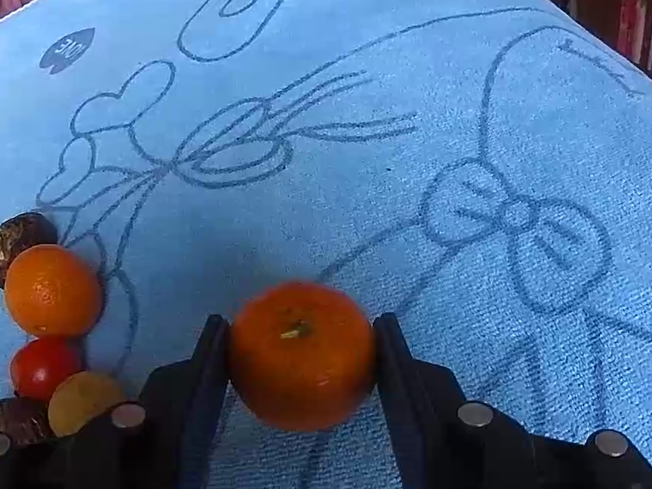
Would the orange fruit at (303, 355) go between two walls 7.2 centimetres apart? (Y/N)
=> Y
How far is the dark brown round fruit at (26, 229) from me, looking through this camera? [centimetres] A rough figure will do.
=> 19 centimetres
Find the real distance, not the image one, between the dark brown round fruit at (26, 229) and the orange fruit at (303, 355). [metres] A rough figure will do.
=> 0.16 metres
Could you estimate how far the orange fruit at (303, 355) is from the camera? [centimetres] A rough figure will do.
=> 10 centimetres
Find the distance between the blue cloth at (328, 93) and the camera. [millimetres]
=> 227 millimetres
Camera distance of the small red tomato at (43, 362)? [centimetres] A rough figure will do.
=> 14 centimetres
